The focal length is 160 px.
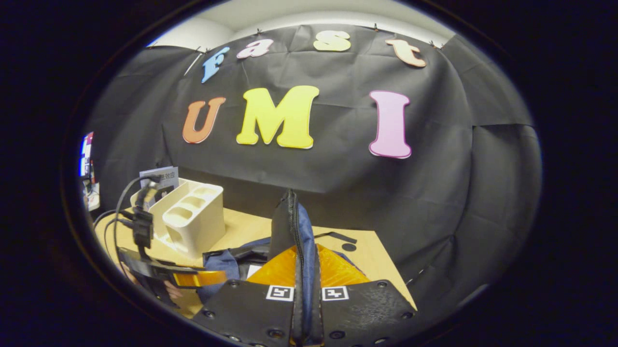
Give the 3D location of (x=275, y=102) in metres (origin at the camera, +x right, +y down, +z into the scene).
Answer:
(-0.131, -0.422, 0.588)

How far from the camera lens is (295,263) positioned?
103 millimetres

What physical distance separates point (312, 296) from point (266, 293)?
24mm

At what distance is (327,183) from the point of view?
604 millimetres

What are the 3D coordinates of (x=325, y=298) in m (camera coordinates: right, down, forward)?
(0.009, 0.060, 0.058)

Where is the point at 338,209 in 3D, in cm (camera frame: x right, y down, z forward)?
(13.6, 9.8, 63.6)

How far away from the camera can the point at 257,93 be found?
23.34 inches

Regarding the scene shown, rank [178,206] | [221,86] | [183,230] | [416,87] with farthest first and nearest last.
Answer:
[221,86]
[416,87]
[178,206]
[183,230]

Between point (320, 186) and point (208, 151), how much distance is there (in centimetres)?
60.2

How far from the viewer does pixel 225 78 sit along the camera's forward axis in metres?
0.60

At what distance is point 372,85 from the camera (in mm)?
479

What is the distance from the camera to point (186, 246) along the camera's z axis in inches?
12.07

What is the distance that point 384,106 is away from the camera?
0.47 m

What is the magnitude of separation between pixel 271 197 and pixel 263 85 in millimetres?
604

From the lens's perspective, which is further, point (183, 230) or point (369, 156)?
point (369, 156)

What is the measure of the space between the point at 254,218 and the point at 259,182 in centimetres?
19.0

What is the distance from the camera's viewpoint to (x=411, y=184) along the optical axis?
0.53 meters

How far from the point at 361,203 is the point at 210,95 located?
3.335ft

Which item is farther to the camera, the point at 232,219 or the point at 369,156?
the point at 232,219

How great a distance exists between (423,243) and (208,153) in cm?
118.8

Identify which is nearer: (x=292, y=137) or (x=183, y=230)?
(x=183, y=230)

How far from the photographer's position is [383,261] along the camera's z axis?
0.46 m

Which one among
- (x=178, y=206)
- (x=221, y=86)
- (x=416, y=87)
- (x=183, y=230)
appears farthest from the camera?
(x=221, y=86)
